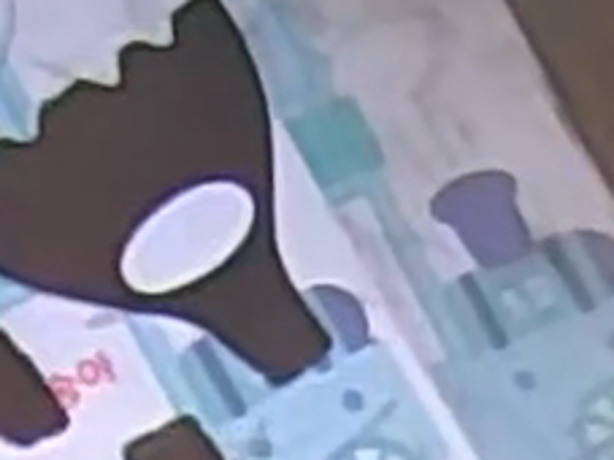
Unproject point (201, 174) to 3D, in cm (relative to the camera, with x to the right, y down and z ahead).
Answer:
(-3.5, -1.9, 68.8)

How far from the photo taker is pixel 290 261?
674mm

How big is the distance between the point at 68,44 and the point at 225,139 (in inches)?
2.52

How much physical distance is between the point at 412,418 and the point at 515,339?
43 mm

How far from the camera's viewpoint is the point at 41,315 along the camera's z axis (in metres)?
0.663

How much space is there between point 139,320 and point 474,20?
6.31 inches

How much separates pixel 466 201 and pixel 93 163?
0.126 m

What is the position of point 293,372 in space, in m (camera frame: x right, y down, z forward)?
(-0.004, 0.045, 0.657)

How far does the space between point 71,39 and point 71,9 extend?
11mm

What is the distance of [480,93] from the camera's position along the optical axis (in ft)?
2.310

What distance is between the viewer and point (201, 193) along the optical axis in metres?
0.683

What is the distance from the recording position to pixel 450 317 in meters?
0.672

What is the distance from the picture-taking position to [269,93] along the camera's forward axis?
0.700 m

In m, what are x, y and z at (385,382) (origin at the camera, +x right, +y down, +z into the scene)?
(0.025, 0.049, 0.659)

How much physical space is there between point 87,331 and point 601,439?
0.546ft

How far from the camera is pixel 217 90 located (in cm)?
70.0

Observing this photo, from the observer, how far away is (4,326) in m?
0.660

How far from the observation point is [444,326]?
0.670 metres
